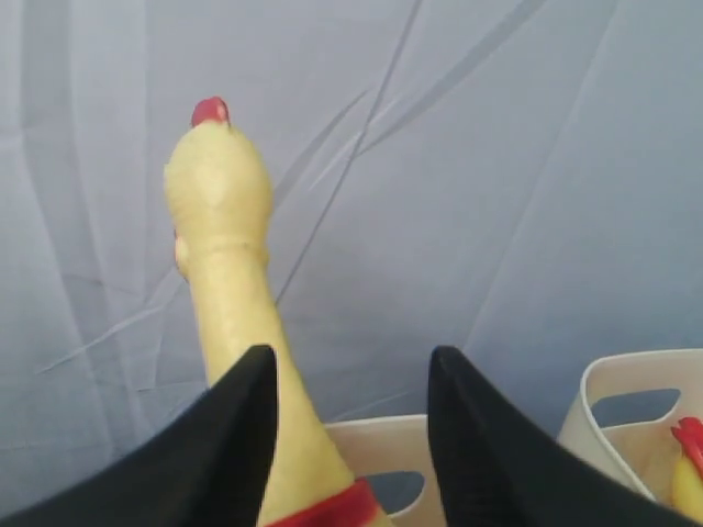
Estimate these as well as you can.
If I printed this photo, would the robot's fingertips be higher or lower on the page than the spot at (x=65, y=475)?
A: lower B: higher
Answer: B
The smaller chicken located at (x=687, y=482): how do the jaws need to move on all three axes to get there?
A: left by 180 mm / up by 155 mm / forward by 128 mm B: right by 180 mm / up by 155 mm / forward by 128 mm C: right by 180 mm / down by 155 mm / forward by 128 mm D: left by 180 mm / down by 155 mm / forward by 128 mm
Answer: C
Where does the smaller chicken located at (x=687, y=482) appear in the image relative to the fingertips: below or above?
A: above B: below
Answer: B
